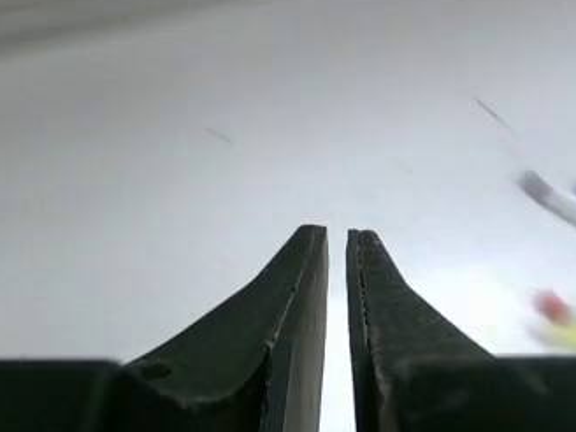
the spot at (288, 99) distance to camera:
16.1in.
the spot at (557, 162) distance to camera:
15.6in.
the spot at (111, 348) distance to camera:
14.0in.
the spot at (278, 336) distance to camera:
3.5in.
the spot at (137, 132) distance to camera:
15.8in.
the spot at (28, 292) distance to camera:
14.4in.
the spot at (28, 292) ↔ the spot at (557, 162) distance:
11.8in.
